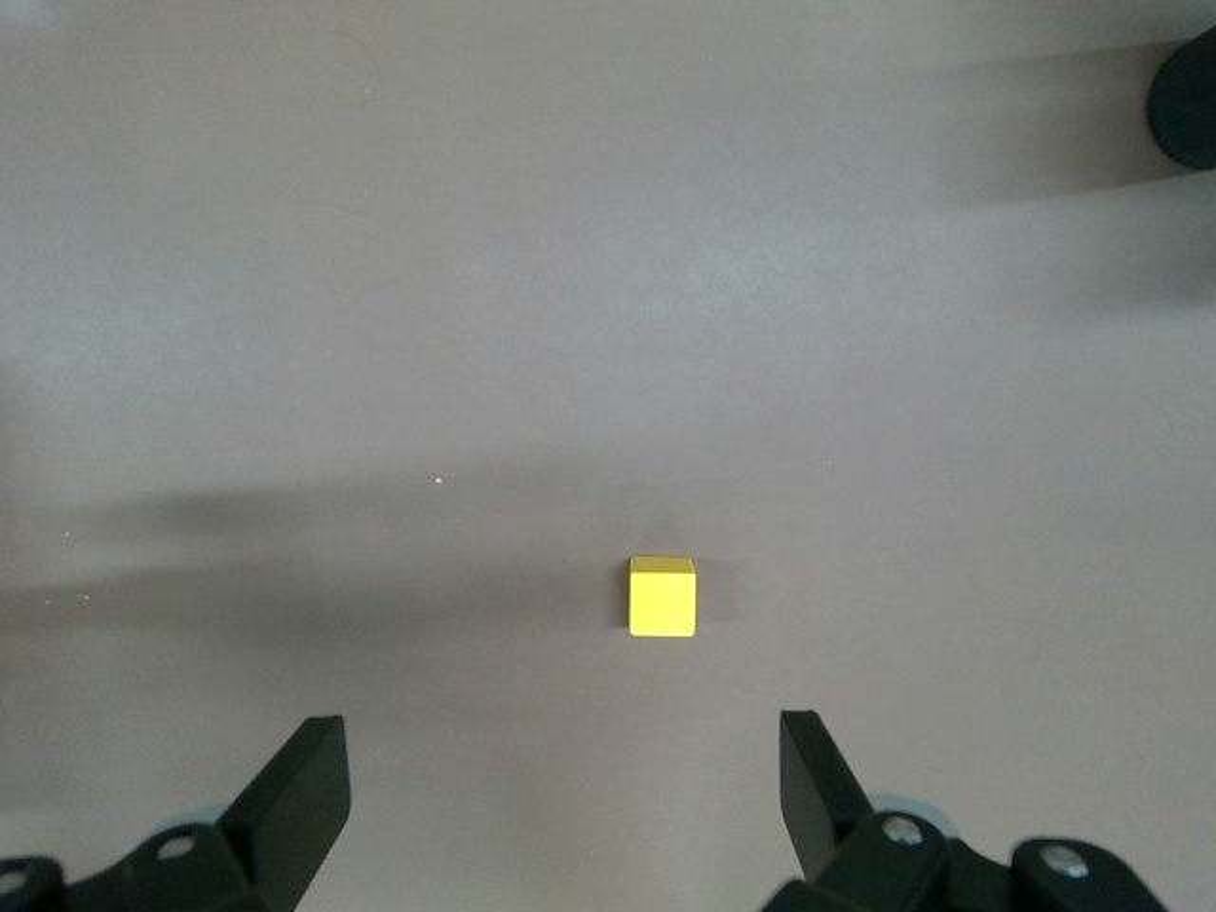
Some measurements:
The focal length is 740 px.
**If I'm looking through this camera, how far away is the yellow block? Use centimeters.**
55.4cm, roughly.

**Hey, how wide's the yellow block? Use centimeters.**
About 4.9cm.

